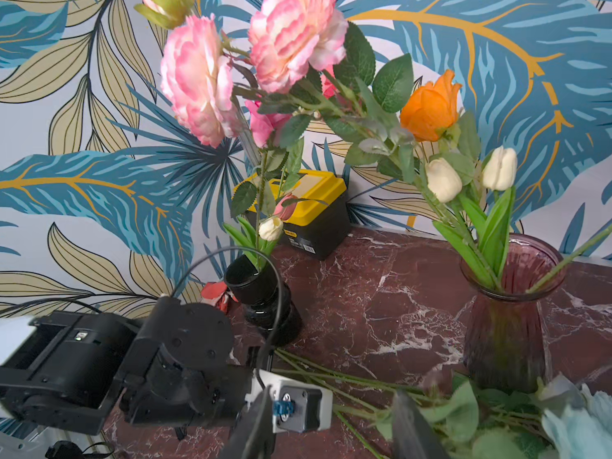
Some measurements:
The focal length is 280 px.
Which half of the picture (left or right) would you mask so that the white bloom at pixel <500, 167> stays visible?
(1) left
(2) right
=> 1
If this photo were rotated 90 degrees clockwise, would the white bloom be below or above the pale rose at pixel <296, 32>?
(1) above
(2) below
=> 2
In the camera view, is neither 'the gripper is right of the vase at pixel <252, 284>' nor 'the vase is left of the gripper' false?
(1) no
(2) yes
=> 2
To stretch a string straight from the camera to one object, which needs the longer string, the vase or the pale rose at pixel <296, 32>?
(1) the pale rose
(2) the vase
=> 2
Treated as a south-up map, would the vase lie to the south of the pale rose at pixel <296, 32>?
(1) no
(2) yes
=> 1
In a nearest-first ordering of the vase and the pale rose at pixel <296, 32> by distance from the camera, would placing the pale rose at pixel <296, 32> second be wrong or correct?
(1) correct
(2) wrong
=> 2
